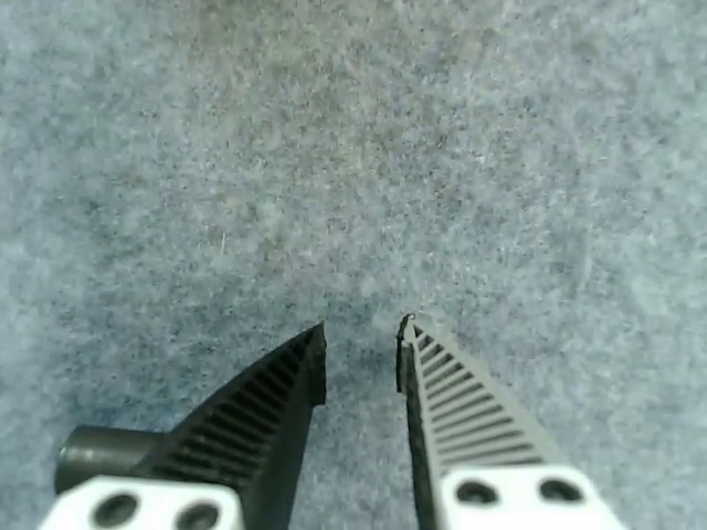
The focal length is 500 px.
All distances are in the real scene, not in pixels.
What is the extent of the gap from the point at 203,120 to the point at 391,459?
3.91 inches

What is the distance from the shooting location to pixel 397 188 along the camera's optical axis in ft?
0.413

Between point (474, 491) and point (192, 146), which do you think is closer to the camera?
point (474, 491)

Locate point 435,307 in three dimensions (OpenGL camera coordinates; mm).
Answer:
(20, -10, -122)

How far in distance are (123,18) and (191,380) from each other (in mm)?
101

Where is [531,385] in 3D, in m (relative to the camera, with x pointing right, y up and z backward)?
(0.042, -0.028, -0.119)

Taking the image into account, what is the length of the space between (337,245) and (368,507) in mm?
64

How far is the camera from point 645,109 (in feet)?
0.395

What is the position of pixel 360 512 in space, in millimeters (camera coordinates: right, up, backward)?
(2, -60, -121)

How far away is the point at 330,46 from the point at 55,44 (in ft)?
0.258

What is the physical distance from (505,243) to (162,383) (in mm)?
94

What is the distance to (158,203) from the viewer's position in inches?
5.23

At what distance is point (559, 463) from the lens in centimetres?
7.9

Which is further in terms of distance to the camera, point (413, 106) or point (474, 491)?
point (413, 106)

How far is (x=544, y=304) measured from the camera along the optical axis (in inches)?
4.72

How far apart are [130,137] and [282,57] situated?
46 mm

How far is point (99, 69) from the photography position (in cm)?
13.8

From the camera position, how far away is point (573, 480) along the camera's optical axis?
7.4 cm

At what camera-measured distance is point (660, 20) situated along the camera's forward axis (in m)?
0.122

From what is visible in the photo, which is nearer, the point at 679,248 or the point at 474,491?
the point at 474,491

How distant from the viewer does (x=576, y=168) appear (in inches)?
4.78
